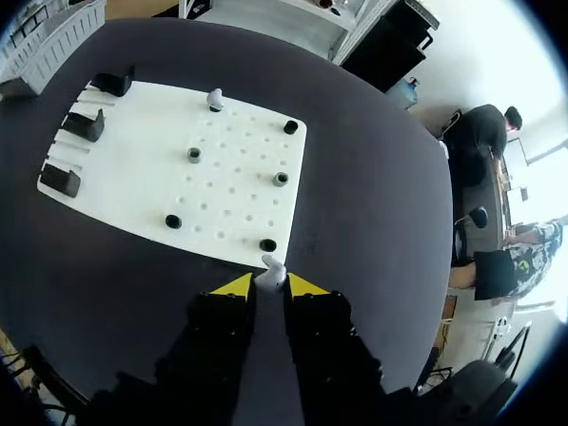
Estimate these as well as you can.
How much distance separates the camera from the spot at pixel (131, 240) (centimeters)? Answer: 13.9
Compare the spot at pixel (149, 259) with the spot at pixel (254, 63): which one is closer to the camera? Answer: spot at pixel (149, 259)
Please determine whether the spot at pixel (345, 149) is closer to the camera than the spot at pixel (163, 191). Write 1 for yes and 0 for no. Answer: 0
